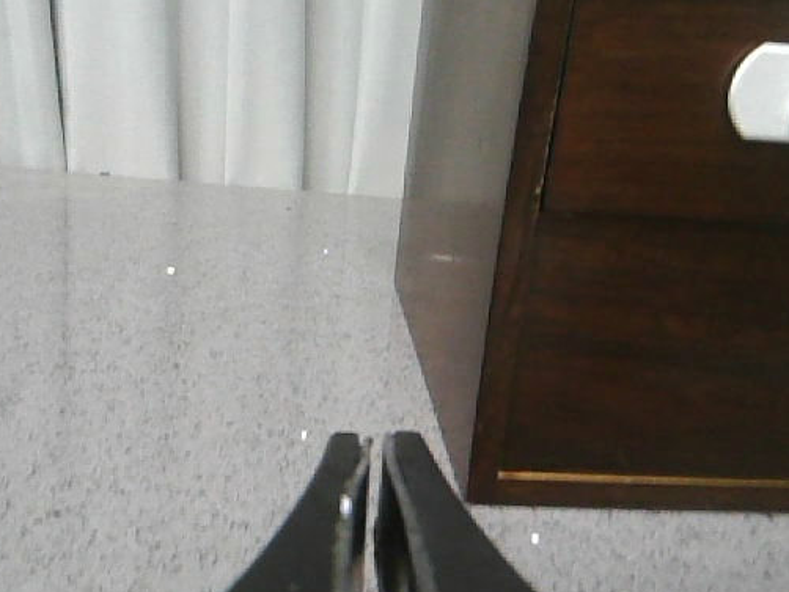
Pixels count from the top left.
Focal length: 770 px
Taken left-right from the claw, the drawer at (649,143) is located 9.3 cm right.
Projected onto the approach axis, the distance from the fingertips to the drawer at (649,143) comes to 15.9 cm.
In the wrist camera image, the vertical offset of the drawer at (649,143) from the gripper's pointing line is 2.0 cm up.
